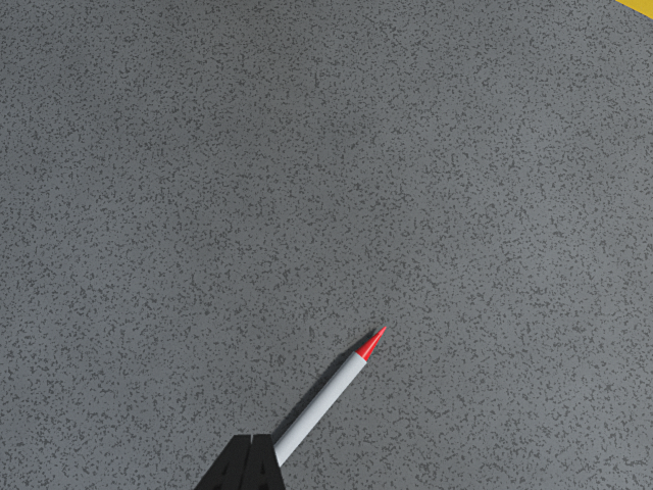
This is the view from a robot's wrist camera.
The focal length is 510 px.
Q1. For this image, determine the depth of point (x=176, y=215).
A1. 26.8 centimeters

Q2. I want to know how far point (x=322, y=310) is from the camera.
A2. 25.4 centimeters

Q3. Let me know the depth of the pen near (x=324, y=399).
A3. 23.5 centimeters

Q4. Which is nearer to the camera, would you say: point (x=292, y=424) or point (x=239, y=67)?
A4. point (x=292, y=424)

Q5. Estimate, in the real 3D scene, the distance from point (x=449, y=430) to the pen near (x=324, y=399).
A5. 6.1 centimeters

Q6. Can you estimate how far point (x=162, y=101) is from point (x=322, y=310)?
A6. 15.1 centimeters

Q7. Please give distance of point (x=239, y=67) from point (x=292, y=424).
A7. 19.8 centimeters

Q8. Which object lies further away from the lens, point (x=511, y=2) or point (x=449, y=430)?
A8. point (x=511, y=2)

